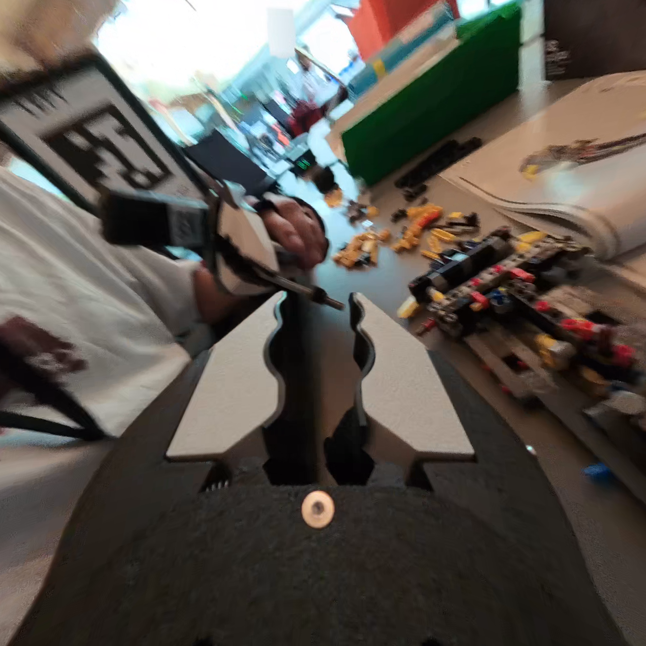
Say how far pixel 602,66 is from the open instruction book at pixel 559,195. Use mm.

267 mm

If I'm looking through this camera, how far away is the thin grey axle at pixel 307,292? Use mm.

158 mm

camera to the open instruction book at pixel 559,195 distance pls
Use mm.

205 mm

